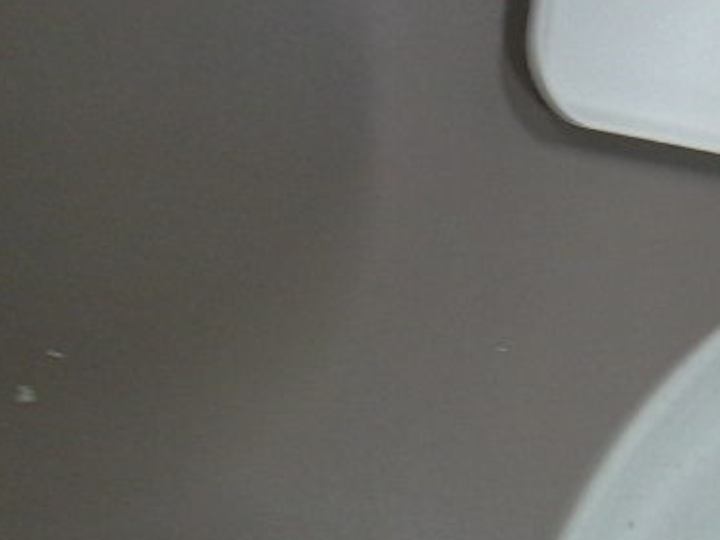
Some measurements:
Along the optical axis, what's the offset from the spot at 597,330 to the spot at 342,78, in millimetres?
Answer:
roughly -56 mm
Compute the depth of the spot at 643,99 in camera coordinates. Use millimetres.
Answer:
roughly 391 mm
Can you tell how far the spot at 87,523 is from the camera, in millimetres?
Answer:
roughly 305 mm
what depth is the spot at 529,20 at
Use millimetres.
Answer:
roughly 371 mm
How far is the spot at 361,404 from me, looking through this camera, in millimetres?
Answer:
roughly 347 mm
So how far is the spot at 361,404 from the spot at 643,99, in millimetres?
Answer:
roughly 182 mm
